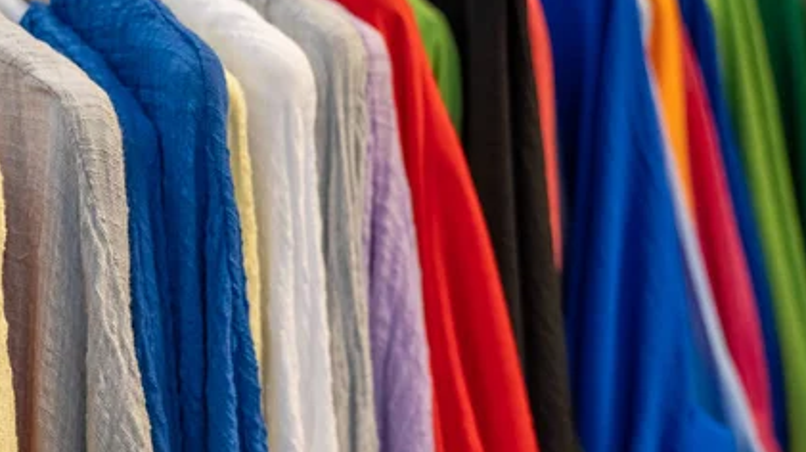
In camera coordinates, the green shirt located at (x=437, y=48) has a depth of 1.8m.
